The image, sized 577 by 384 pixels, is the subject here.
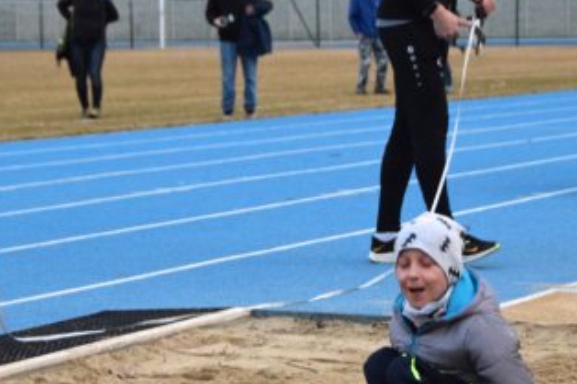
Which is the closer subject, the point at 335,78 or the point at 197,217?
the point at 197,217

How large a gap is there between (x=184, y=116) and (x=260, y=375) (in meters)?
15.1

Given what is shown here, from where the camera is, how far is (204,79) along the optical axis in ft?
103

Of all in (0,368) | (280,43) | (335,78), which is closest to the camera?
(0,368)

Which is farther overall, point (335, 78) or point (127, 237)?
point (335, 78)

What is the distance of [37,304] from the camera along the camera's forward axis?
790 cm

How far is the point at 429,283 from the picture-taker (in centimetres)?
473

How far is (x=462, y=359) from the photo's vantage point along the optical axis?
15.6 ft

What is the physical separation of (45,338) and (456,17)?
8.66ft

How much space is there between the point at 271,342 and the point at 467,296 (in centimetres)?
206

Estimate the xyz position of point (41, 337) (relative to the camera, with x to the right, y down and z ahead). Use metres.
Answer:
(-1.00, 0.59, 6.72)

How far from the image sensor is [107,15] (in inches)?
827

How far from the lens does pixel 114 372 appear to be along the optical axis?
245 inches

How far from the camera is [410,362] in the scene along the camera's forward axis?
185 inches

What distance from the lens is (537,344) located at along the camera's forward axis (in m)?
6.60

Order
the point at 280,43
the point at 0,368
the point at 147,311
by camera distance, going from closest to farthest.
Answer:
the point at 0,368
the point at 147,311
the point at 280,43

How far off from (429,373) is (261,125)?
1483cm

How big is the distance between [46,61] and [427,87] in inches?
1364

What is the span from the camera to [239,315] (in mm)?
7266

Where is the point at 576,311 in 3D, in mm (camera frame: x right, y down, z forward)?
(1265, 525, 7258)

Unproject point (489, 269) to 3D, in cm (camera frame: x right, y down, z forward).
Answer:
(104, 40, 855)

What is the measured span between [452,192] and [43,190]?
3.23m

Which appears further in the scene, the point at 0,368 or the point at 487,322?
the point at 0,368
